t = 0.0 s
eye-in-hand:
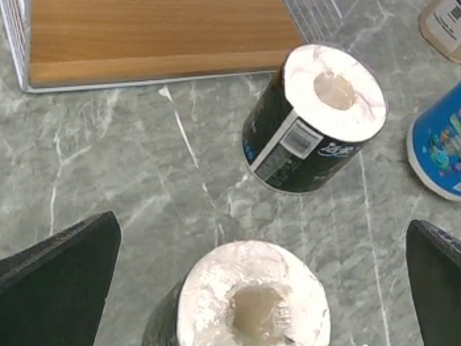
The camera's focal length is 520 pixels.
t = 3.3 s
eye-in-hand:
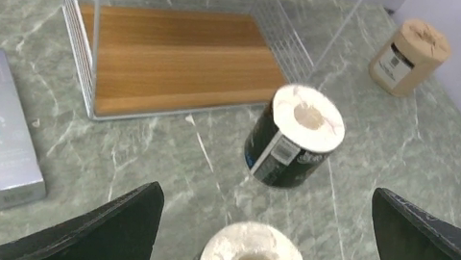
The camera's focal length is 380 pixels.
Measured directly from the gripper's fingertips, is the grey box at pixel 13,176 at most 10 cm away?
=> No
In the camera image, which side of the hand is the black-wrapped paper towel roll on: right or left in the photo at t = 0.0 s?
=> Left
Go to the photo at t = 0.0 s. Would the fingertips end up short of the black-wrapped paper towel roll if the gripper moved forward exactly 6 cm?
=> No
